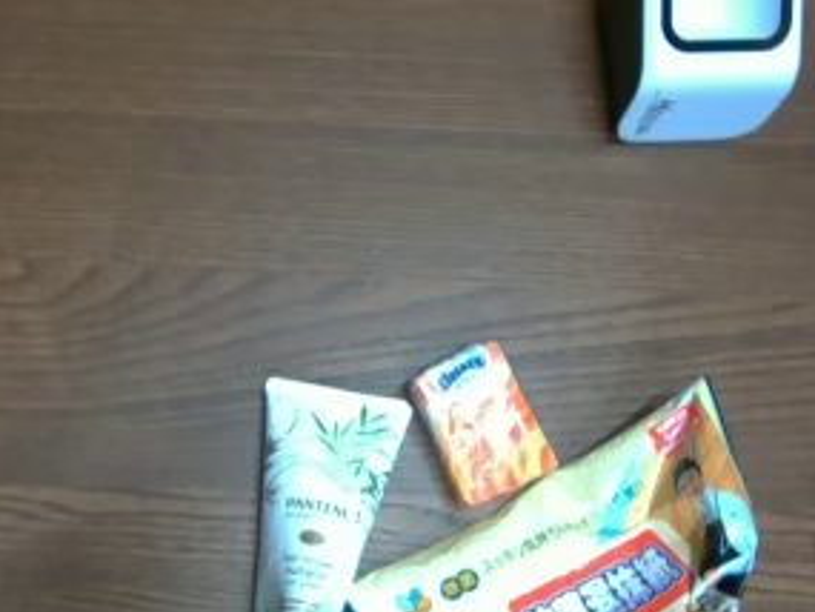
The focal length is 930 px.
Edge to edge, how wide is the orange box? Measure in millimeters. Answer in a sentence.
Answer:
The width across the orange box works out to 52 mm.
I need the length of the orange box. Measure in millimeters. Answer in a sentence.
Answer:
The span of the orange box along its longest direction is 74 mm.
What's the distance from my viewpoint to the orange box? Measure in millimeters. Answer in a sentence.
Answer:
The camera sees the orange box at a depth of 483 mm.
